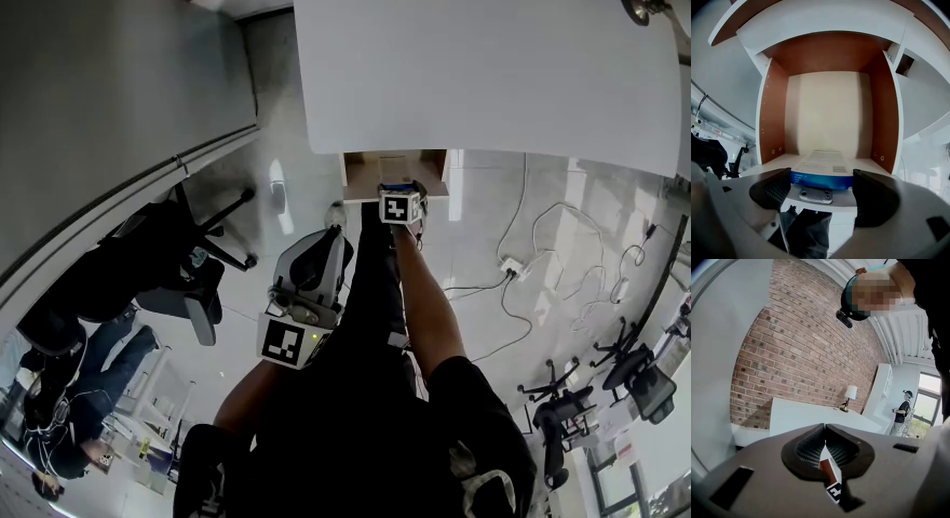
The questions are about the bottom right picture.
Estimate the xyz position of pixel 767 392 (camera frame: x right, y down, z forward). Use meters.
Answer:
(-0.463, 0.035, 0.606)

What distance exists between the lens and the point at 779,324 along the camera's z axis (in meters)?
0.491

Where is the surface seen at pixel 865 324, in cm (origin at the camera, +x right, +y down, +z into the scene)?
(78.8, -114.7, 98.9)

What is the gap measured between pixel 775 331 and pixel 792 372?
39.6cm

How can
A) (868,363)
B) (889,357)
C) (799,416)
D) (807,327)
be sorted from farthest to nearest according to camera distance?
(889,357) → (868,363) → (807,327) → (799,416)

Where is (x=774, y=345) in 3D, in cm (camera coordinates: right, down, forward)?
(-38.2, -35.4, 53.1)

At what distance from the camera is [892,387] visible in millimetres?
1944

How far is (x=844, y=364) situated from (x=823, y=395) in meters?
0.493

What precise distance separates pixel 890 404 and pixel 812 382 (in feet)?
8.788

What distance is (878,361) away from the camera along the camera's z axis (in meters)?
1.518

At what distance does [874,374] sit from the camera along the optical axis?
5.102 feet

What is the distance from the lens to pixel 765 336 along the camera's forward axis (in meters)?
0.473

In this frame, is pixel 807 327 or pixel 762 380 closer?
pixel 762 380

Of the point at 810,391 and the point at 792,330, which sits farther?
the point at 810,391

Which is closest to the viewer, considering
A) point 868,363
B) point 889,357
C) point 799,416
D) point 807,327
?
point 799,416

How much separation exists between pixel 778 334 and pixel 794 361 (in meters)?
0.280

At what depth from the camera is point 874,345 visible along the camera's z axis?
1283 millimetres

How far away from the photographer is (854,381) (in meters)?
1.178

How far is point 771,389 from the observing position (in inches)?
24.24

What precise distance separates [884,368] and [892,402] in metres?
1.417

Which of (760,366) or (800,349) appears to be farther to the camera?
(800,349)

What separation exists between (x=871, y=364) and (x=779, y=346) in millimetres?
1626

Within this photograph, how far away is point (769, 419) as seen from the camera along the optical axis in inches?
26.08
